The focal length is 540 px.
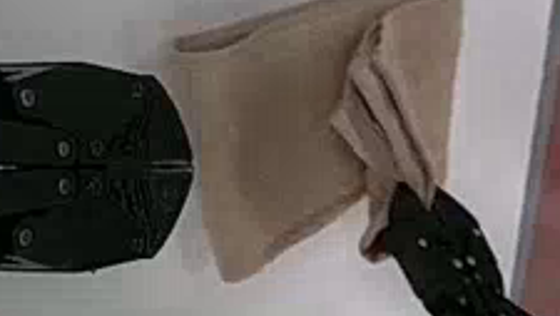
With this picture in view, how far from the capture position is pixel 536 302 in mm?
3629

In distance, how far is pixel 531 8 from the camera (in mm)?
522

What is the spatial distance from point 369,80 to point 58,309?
24.2 cm

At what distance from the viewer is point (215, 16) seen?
0.335m

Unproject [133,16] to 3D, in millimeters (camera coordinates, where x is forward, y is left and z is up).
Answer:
(307, 77, 76)

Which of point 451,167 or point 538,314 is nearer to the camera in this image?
point 451,167

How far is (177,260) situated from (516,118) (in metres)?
0.420

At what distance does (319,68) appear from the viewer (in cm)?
36.3

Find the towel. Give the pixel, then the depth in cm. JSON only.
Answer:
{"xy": [280, 120], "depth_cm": 36.6}

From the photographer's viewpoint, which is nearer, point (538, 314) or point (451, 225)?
point (451, 225)

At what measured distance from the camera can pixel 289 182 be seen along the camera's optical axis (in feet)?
1.295

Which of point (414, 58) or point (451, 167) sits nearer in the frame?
point (414, 58)

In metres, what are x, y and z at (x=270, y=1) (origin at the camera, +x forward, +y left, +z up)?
(0.352, 0.005, 0.100)

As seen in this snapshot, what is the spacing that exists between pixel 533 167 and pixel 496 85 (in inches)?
92.11

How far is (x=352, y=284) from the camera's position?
0.549 meters

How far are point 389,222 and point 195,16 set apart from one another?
176 millimetres

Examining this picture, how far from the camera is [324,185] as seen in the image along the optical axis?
1.354 ft

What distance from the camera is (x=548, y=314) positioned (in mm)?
3961
